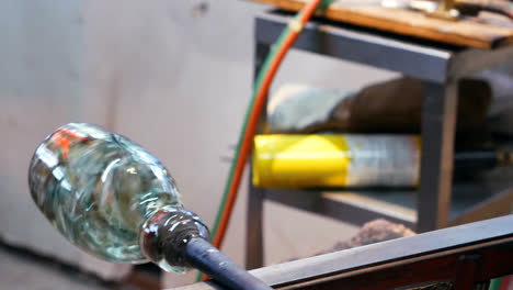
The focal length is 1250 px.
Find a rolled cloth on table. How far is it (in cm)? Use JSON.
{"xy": [373, 108], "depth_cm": 199.2}
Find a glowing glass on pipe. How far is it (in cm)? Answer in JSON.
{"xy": [112, 198], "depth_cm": 118.1}
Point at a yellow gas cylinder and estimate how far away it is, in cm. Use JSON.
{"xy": [335, 160], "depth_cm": 190.4}
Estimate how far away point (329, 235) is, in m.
2.693
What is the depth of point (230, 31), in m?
2.703
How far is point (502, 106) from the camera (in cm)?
214.5
